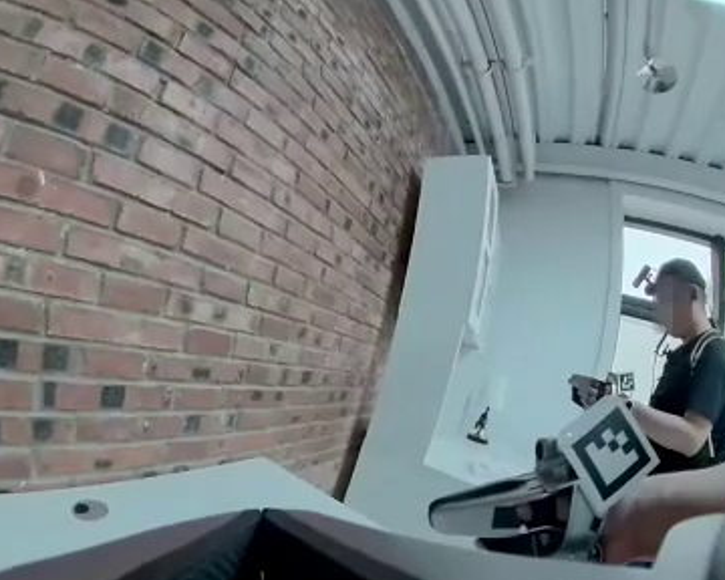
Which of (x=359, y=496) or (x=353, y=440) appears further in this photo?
(x=353, y=440)

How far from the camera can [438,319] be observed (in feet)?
3.708

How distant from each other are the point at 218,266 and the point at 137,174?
8.72 inches

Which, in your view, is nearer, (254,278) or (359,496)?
(254,278)

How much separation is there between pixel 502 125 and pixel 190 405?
6.919 feet

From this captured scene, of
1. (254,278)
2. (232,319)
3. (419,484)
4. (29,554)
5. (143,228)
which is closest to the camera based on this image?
(29,554)

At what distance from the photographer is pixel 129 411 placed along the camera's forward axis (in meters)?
0.377

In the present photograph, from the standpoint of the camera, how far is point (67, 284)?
0.300m

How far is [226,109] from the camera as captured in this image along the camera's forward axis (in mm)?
535

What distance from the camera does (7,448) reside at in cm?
19.2

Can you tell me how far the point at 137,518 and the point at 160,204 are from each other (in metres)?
0.518

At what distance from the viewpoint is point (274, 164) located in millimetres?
659

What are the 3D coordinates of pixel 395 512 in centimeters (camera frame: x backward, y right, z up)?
(-96.8, 17.4, -80.6)

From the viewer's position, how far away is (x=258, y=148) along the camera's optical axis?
61.5 centimetres

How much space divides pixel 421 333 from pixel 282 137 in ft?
2.576

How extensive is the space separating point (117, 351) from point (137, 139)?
0.346 meters

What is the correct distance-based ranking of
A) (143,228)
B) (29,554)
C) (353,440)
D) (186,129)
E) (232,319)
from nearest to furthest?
1. (29,554)
2. (143,228)
3. (186,129)
4. (232,319)
5. (353,440)

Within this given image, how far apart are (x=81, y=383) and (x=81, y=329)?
0.287ft

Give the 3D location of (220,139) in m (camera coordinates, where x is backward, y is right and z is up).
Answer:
(-0.529, -0.247, 0.299)

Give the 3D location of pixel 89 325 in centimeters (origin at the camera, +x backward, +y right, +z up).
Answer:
(-32.7, -39.3, -3.2)

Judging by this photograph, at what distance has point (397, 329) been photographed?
118.1 cm

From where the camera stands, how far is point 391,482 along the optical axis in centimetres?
101.2

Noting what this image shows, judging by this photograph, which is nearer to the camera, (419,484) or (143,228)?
(143,228)
